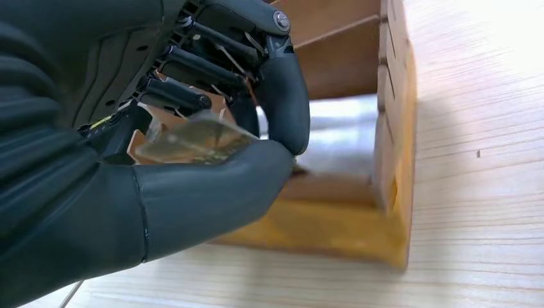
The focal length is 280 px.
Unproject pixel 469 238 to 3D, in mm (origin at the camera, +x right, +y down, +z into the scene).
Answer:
(104, 43, 145)

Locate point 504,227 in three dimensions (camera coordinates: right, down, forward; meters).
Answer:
(0.119, 0.036, 0.141)

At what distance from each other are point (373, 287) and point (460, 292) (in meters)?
0.040

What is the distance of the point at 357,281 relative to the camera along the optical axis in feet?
0.512

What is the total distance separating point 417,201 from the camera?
17.1 centimetres

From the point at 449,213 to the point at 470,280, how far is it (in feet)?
0.122

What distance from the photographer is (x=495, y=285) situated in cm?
12.7

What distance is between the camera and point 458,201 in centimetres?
16.0

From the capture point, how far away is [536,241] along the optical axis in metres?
0.131

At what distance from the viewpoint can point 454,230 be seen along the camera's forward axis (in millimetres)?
151

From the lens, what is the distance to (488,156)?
0.558 feet

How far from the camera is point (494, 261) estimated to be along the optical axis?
133 mm

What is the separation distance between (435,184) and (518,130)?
0.061 m

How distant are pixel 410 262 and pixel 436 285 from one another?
1.6 centimetres

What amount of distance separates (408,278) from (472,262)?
3.1 centimetres

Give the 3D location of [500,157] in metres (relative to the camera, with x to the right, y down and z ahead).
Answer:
(0.138, 0.000, 0.166)

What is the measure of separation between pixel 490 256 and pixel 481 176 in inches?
1.98

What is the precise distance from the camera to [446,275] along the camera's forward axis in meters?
0.138
